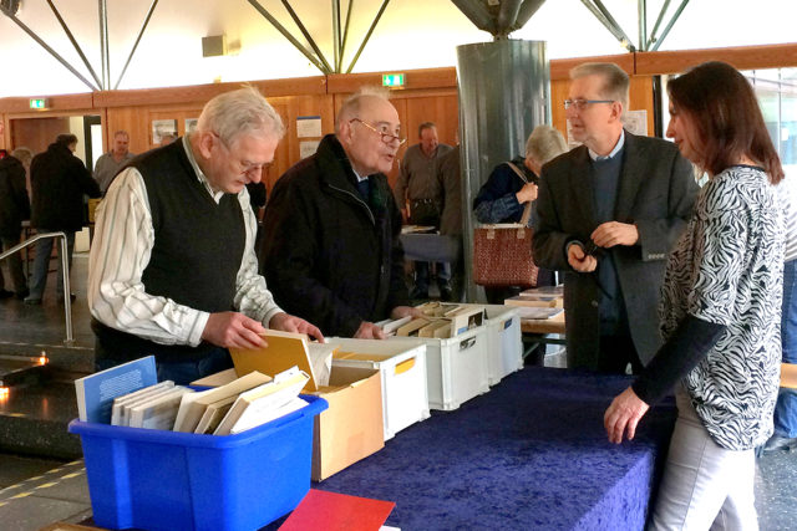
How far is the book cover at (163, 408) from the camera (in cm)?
177.0
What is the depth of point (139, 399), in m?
1.79
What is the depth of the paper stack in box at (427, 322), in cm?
264.5
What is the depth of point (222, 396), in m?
1.71
